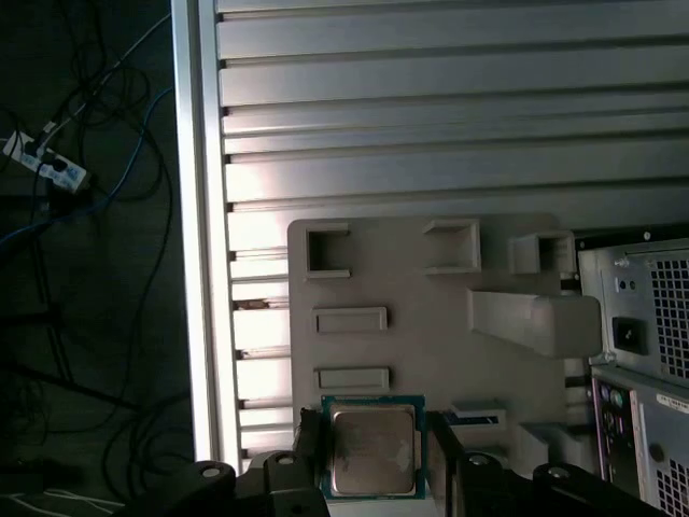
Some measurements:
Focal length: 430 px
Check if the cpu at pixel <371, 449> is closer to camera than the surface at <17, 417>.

yep

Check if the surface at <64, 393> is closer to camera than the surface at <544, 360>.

nope

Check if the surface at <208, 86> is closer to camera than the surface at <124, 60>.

yep

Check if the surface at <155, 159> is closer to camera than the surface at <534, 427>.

nope

